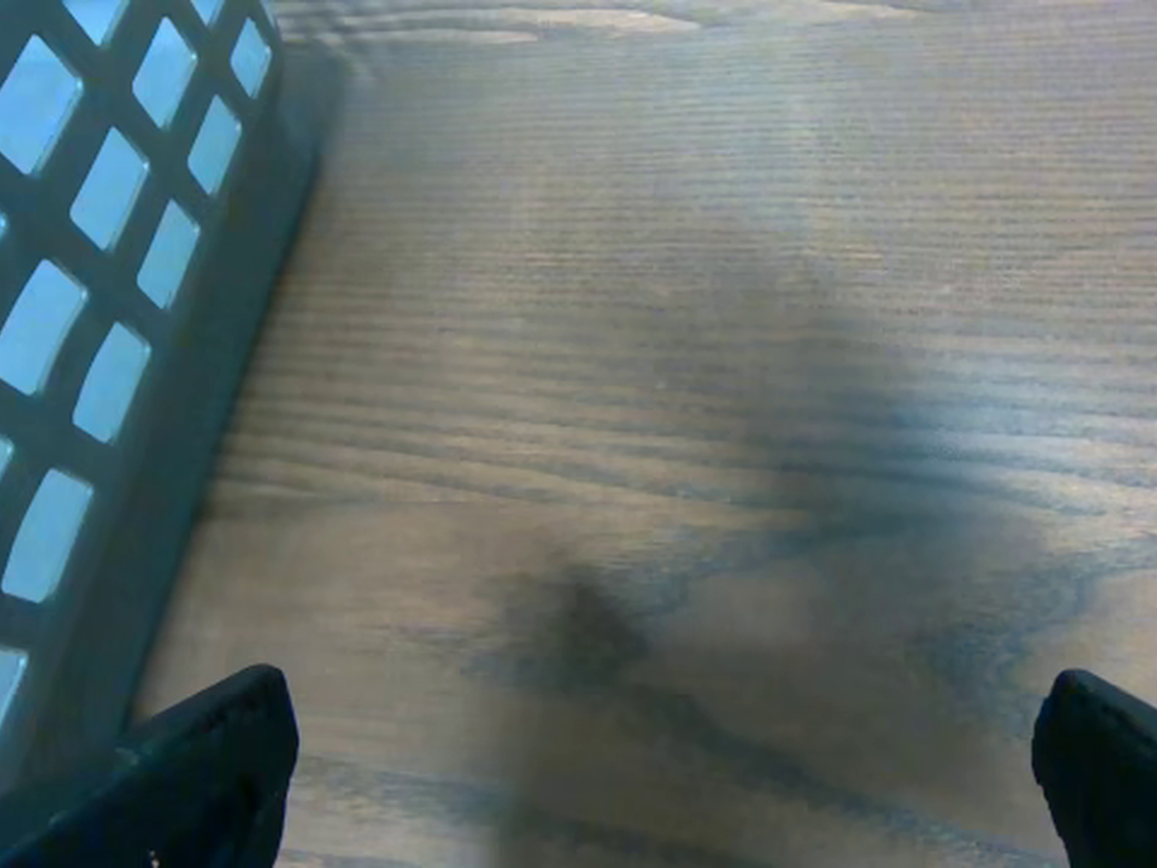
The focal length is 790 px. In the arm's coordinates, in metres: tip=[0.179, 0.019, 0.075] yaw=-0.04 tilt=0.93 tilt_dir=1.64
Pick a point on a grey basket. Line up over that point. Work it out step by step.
Grey basket: pixel (100, 157)
Where the gripper would land: (702, 763)
Offset right in the picture ≈ -0.120 m
Offset up in the picture ≈ 0.112 m
Picture right, in the arm's axes = (cos(yaw), sin(yaw)) = (cos(-0.04), sin(-0.04)) = (0.999, -0.040)
Picture up, in the arm's axes = (-sin(yaw), cos(yaw)) = (0.040, 0.999)
Move = offset right × picture right + offset up × picture up = -0.120 × (0.999, -0.040) + 0.112 × (0.040, 0.999) = (-0.115, 0.117) m
New position = tip + move = (0.179, 0.019) + (-0.115, 0.117) = (0.064, 0.136) m
Distance to move = √((-0.115)² + 0.117²) = 0.164 m
Lined up to begin with (within 0.02 m)? 0.164 ≥ 0.02, so no
